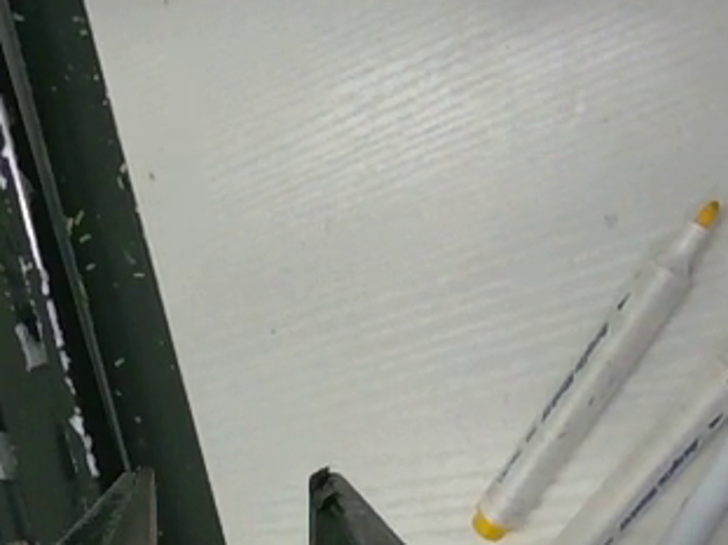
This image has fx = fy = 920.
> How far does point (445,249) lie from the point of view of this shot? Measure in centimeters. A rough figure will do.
28
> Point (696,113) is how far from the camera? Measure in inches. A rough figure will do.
10
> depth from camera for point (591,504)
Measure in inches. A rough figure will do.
10
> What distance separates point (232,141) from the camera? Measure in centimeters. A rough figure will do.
31
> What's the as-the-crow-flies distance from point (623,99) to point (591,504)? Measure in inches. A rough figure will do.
4
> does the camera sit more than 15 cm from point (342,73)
Yep
